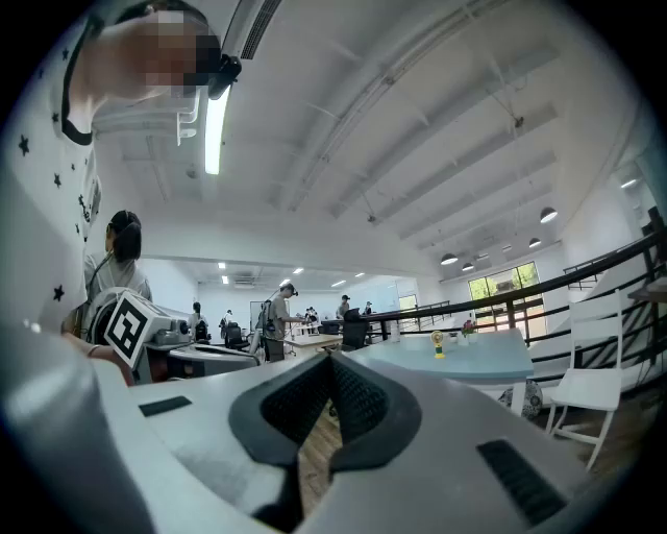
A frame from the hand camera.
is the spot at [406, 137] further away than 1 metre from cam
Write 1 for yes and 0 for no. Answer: 1
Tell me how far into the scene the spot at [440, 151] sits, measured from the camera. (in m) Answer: roughly 2.315 metres
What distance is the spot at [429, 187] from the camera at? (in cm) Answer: roughly 316.6 centimetres
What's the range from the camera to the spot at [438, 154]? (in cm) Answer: roughly 240.2 centimetres
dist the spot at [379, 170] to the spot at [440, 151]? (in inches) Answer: roughly 52.8 inches
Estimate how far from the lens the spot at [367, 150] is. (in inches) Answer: roughly 91.3 inches
